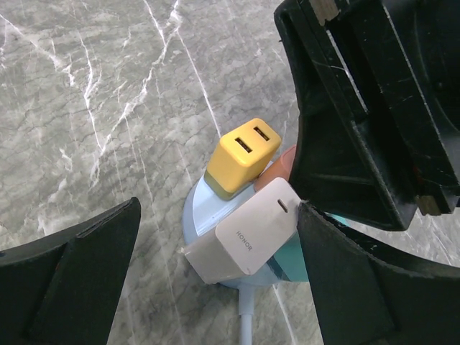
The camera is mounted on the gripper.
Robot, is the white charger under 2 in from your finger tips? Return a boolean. true
